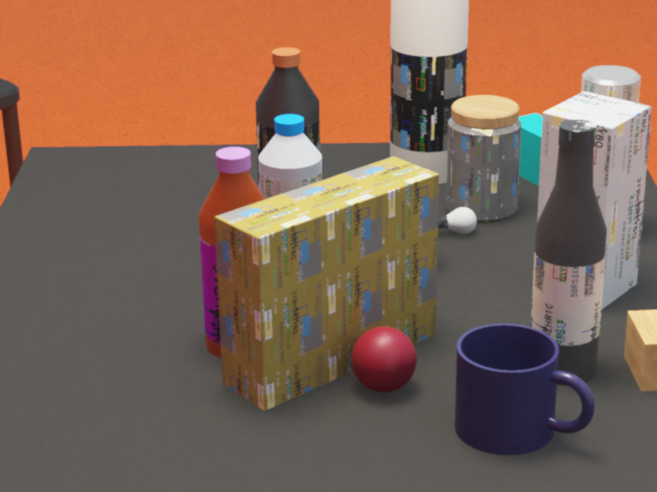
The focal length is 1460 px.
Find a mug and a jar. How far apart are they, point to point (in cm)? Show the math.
Mug: pixel (512, 397), depth ≈ 115.6 cm
Jar: pixel (484, 157), depth ≈ 156.1 cm
Gap in the image plane ≈ 21.6 cm
Depth gap = 156.1 − 115.6 = 40.5 cm
Straight-line distance = √(gap in the image plane² + depth gap²) = √(21.6² + 40.5²) = 45.9 cm
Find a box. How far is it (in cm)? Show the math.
Location: (324, 276)
Edge pixels: (219, 320), (437, 247)
Apparent size = √((437 − 219)² + (320 − 247)²) = 230 px
True size ≈ 21.4 cm
Distance = focal length × true size / apparent size = 1460 × 21.4 / 230 = 135.8 cm
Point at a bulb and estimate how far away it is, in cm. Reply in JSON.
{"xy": [458, 220], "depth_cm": 155.5}
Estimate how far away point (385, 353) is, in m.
1.240
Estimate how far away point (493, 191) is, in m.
1.578
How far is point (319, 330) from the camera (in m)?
1.259
